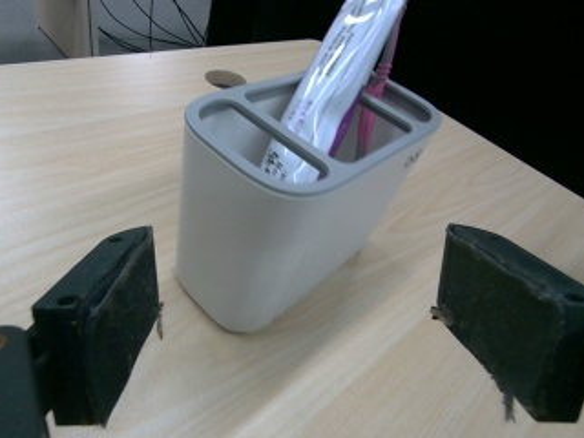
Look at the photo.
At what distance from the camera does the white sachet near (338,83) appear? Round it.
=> Roughly 21 centimetres
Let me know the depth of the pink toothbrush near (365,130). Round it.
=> Roughly 24 centimetres
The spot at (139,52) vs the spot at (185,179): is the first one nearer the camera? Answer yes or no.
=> No
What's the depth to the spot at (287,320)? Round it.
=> Roughly 24 centimetres
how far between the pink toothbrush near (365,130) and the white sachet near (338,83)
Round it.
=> Roughly 4 centimetres
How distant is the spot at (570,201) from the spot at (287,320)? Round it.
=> Roughly 40 centimetres
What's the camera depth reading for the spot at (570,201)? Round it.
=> Roughly 47 centimetres
